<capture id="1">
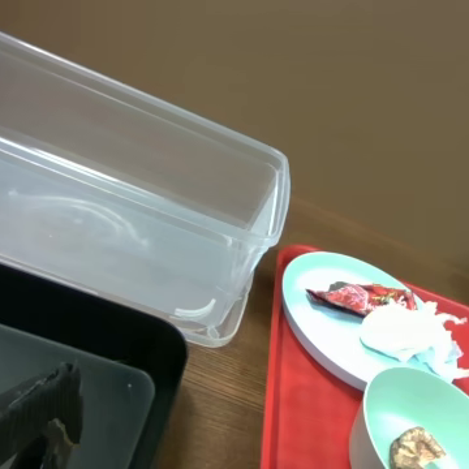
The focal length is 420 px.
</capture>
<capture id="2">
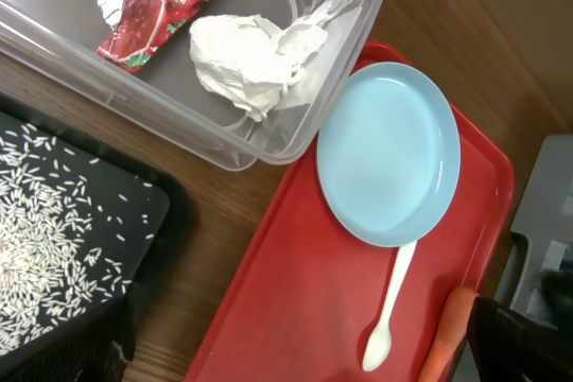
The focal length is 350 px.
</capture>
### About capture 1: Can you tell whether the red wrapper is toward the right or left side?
Right

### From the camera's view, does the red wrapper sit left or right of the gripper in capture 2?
Left

